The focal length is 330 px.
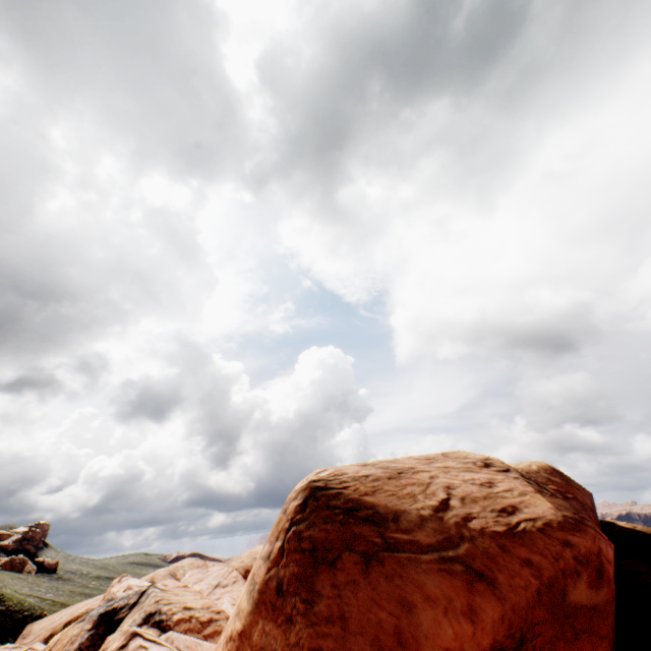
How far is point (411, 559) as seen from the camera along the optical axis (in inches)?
305

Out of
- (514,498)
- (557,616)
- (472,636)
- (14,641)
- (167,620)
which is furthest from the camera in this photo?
(14,641)

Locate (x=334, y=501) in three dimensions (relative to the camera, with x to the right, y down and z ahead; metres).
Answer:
(0.25, 5.02, 9.25)

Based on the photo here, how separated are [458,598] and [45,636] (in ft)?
114

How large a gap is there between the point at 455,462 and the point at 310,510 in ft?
23.4

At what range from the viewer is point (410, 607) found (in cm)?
702

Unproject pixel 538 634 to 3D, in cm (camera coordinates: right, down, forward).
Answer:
(486, 704, 742)

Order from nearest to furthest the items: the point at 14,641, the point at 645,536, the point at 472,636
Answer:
the point at 472,636 < the point at 645,536 < the point at 14,641

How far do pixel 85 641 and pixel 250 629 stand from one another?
13.4 meters

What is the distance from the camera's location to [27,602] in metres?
33.3

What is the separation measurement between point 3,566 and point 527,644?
115 metres

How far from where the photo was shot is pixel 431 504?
9352 millimetres

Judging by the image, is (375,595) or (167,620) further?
(167,620)

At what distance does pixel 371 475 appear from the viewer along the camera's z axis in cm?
1075

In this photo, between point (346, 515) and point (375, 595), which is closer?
point (375, 595)

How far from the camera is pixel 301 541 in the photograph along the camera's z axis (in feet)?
28.5

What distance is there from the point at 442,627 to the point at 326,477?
4.65m

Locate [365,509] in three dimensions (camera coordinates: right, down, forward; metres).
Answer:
(1.11, 5.09, 9.02)

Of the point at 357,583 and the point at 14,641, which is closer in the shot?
the point at 357,583

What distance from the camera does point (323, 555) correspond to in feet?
27.2

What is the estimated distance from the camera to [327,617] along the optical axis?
7.48 meters

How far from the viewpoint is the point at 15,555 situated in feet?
257

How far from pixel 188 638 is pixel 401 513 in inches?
451
